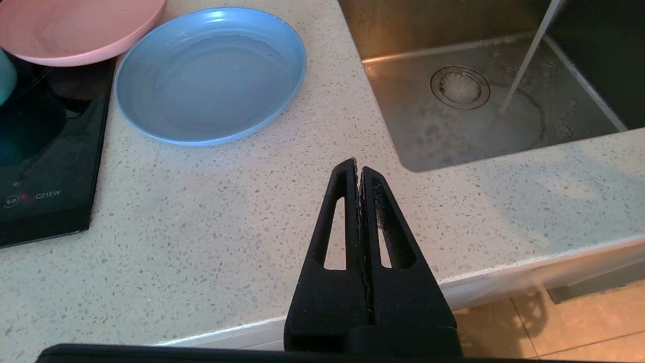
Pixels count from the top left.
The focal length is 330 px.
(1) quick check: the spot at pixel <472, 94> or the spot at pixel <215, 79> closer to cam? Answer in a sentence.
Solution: Weighing the spot at pixel <472, 94> against the spot at pixel <215, 79> for camera distance, the nearer is the spot at pixel <215, 79>.
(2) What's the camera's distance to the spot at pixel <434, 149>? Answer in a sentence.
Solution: From where the picture was taken, the spot at pixel <434, 149> is about 595 mm away.
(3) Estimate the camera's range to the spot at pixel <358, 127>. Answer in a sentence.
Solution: The estimated depth of the spot at pixel <358, 127> from the camera is 342 mm.
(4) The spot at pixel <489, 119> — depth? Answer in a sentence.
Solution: In this image, the depth of the spot at pixel <489, 119> is roughly 621 mm.
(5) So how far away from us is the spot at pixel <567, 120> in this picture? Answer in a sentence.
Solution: The camera sees the spot at pixel <567, 120> at a depth of 616 mm.
